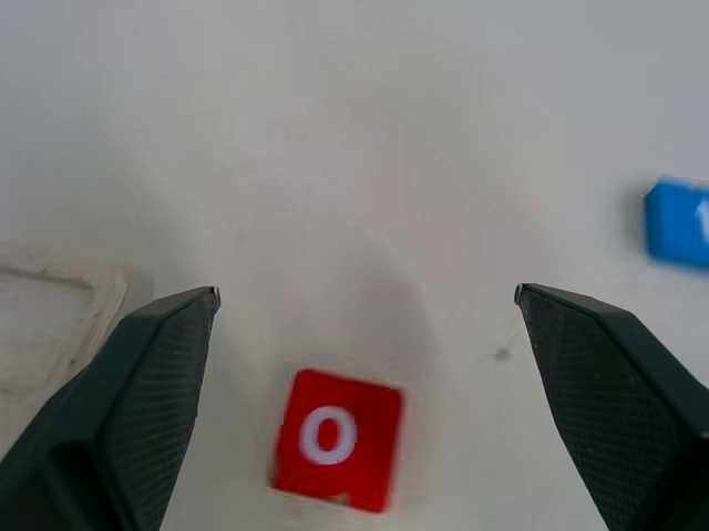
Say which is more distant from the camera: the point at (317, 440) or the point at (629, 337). the point at (317, 440)
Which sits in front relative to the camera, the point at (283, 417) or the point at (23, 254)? the point at (283, 417)
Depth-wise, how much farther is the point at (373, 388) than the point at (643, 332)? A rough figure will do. about 0.05 metres
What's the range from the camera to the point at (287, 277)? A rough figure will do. about 0.14 metres
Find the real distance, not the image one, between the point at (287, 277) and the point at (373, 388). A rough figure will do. about 0.05 metres
